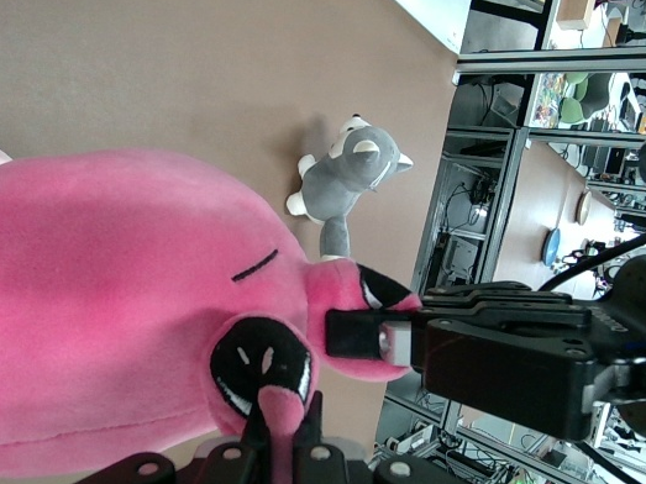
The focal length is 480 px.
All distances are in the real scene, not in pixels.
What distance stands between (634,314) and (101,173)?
0.776 feet

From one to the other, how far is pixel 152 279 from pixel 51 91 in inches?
18.15

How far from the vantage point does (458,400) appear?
211 millimetres

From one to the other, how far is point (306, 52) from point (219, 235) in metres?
0.705

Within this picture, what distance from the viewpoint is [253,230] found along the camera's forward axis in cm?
20.0

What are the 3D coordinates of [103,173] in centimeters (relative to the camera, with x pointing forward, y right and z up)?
(18.8, -8.7, 2.7)

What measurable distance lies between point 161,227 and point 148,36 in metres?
0.513

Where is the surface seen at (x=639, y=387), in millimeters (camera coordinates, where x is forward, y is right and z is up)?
(192, 128, -59)

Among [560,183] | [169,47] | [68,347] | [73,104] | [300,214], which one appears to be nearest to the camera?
[68,347]

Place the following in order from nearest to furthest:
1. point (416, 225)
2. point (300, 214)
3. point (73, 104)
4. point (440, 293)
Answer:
point (440, 293), point (73, 104), point (300, 214), point (416, 225)

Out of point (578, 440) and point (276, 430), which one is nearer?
point (276, 430)

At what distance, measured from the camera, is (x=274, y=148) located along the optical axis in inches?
31.79

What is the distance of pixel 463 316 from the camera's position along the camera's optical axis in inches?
8.82

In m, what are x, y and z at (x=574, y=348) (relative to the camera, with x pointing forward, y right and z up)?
(0.189, 0.100, -0.042)

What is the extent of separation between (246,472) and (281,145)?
0.742 m

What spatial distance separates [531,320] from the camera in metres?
0.219

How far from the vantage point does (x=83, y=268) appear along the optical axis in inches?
6.73

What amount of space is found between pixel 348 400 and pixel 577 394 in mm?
1050

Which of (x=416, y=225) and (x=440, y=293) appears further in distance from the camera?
(x=416, y=225)

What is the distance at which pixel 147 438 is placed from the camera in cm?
17.5

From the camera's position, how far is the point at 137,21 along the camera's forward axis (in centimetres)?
58.8

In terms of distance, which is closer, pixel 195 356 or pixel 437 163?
pixel 195 356

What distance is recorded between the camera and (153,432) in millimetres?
175
